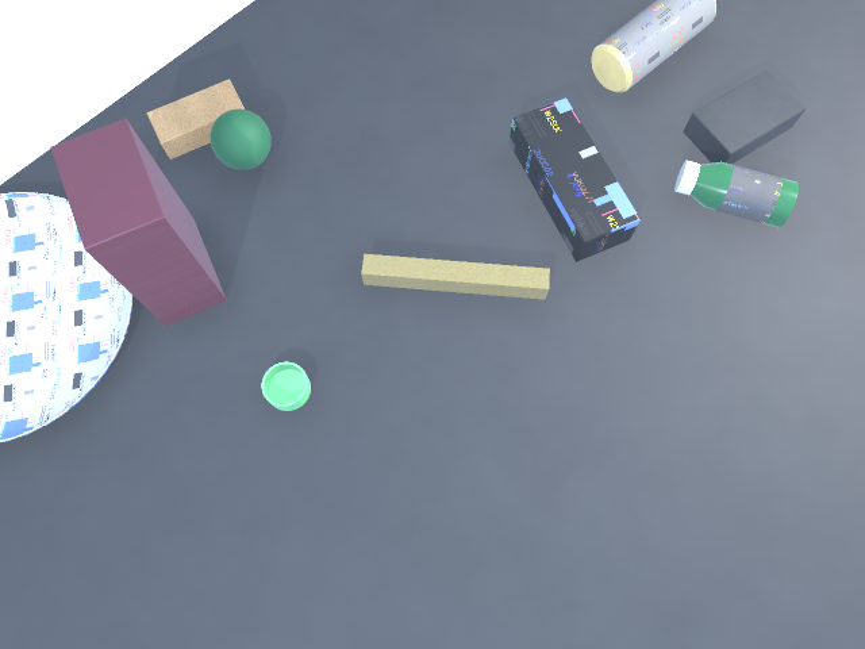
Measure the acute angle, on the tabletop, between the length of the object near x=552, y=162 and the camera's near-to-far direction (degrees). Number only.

22

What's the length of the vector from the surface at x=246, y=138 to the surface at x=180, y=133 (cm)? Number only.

7.8

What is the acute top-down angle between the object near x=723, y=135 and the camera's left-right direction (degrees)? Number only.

33

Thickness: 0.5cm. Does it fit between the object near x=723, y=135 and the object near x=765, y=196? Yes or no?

Yes.

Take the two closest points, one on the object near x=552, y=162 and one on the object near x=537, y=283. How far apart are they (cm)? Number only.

3.4

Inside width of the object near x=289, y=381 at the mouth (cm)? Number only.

3.6

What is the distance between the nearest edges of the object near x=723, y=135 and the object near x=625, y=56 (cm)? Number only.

6.4

